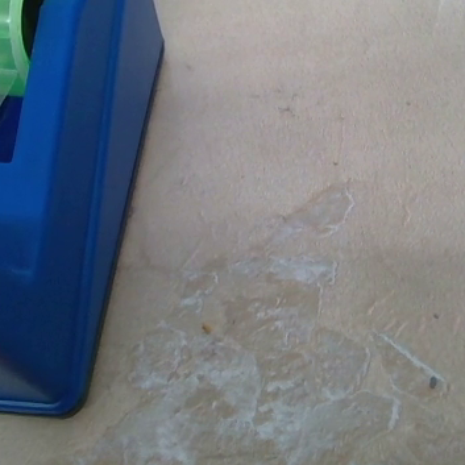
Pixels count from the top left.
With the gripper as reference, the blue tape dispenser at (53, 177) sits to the left.
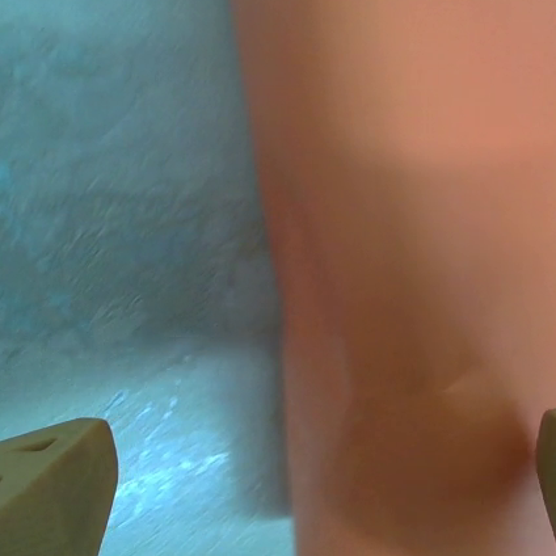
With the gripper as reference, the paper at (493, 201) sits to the right.
